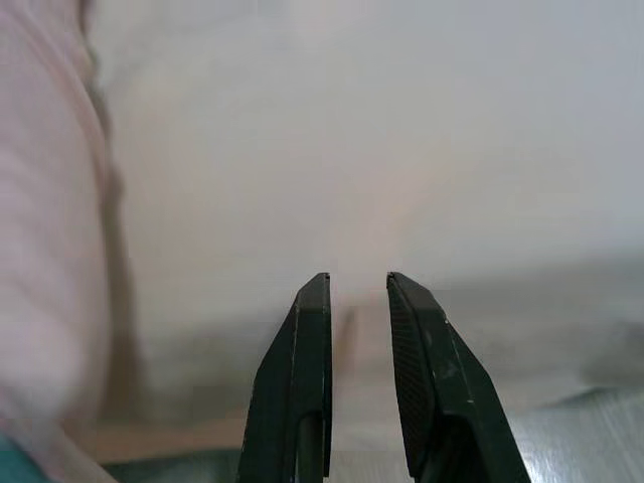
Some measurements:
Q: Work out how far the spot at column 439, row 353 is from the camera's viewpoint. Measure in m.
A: About 0.074 m
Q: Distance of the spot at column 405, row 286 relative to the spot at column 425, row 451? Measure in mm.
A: About 37 mm
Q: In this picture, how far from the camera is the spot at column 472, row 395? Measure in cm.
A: About 6.7 cm
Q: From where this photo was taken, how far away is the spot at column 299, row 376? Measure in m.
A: About 0.071 m
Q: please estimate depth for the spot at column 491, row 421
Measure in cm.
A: About 6.4 cm
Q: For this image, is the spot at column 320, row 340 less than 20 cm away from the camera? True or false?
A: True
